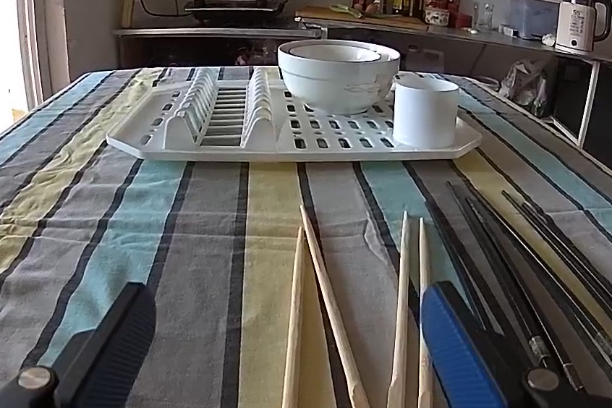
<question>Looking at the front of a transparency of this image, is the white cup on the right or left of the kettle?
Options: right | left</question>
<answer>left</answer>
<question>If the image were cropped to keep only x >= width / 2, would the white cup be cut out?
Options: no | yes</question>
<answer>no</answer>
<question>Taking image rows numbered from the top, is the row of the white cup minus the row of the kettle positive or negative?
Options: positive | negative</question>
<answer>positive</answer>
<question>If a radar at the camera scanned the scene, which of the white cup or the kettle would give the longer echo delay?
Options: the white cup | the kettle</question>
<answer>the kettle</answer>
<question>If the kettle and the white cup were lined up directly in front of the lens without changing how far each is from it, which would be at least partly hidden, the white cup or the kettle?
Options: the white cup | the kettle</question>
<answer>the kettle</answer>
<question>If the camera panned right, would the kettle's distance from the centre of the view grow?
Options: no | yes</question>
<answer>no</answer>
